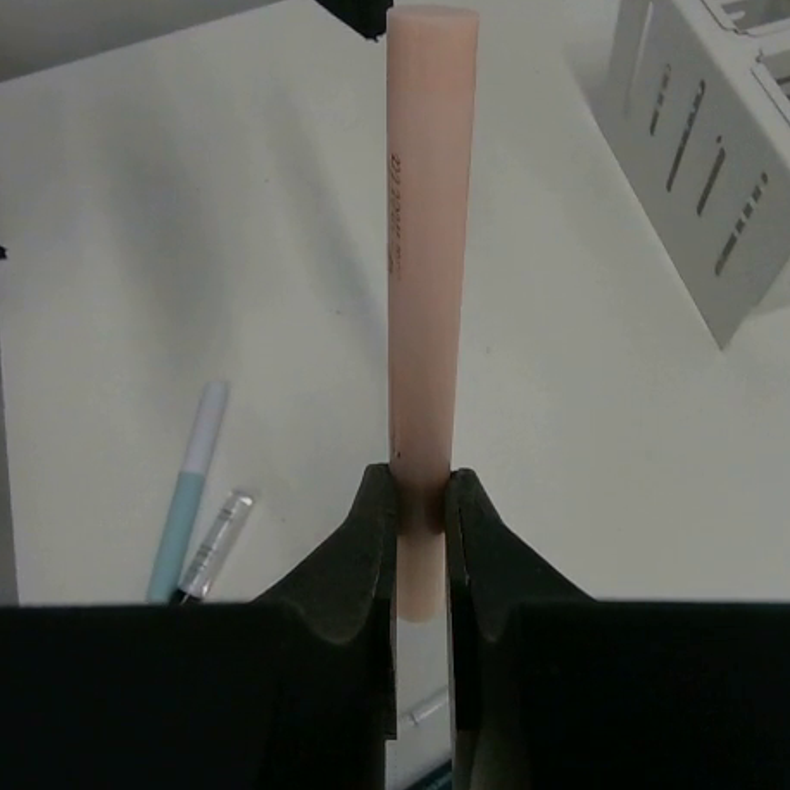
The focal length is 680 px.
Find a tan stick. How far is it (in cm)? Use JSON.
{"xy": [430, 40], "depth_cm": 8.8}
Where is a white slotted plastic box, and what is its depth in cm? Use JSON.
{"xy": [787, 109], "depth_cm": 29.4}
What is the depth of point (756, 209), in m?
0.32
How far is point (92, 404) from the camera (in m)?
0.40
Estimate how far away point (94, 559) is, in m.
0.36
